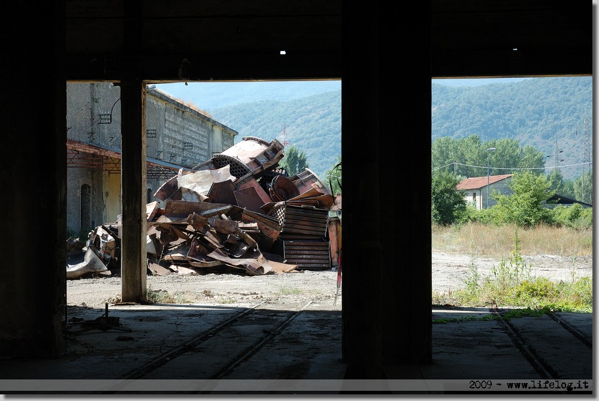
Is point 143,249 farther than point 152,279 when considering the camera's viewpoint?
No

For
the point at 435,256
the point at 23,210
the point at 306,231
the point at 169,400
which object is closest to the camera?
the point at 169,400

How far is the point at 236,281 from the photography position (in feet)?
49.9

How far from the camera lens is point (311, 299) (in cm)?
1270

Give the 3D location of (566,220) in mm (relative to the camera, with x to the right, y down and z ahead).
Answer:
(16012, 1222, 36375)

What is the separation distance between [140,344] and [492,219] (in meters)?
38.1

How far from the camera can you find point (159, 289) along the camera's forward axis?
13.5 meters

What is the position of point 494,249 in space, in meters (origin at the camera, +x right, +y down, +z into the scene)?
(8.12, 2.02, 25.25)

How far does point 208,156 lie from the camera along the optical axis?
41.6 metres

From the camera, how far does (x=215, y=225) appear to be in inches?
653

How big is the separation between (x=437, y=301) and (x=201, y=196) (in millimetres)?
8657

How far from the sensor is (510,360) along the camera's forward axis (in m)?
6.77

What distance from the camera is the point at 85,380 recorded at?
5863mm

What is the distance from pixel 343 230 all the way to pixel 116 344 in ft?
12.0

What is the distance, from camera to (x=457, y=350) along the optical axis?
24.2ft

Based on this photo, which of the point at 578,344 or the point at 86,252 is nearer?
the point at 578,344

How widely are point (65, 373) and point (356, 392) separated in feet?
9.98

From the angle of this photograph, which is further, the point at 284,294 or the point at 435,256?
the point at 435,256

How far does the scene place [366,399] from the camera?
4961mm

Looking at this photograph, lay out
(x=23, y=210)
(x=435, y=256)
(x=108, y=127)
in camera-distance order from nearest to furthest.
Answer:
(x=23, y=210) < (x=435, y=256) < (x=108, y=127)

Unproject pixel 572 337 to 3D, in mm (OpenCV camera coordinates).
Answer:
(3646, 1833, 8102)

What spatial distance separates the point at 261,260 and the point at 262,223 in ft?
4.33

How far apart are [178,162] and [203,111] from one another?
5.01m
